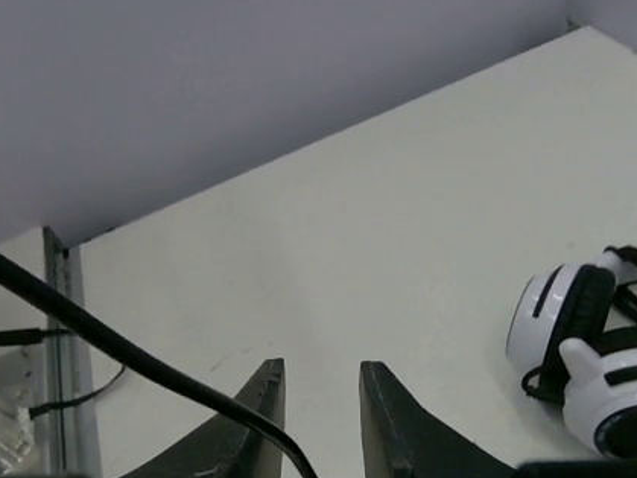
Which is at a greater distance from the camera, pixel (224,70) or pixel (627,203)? pixel (224,70)
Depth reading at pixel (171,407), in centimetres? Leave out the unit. 51.3
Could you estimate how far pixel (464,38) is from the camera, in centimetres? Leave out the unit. 77.2
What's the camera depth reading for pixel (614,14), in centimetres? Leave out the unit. 72.1
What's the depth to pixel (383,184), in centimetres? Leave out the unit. 65.1
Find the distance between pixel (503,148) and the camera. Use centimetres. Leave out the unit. 64.5
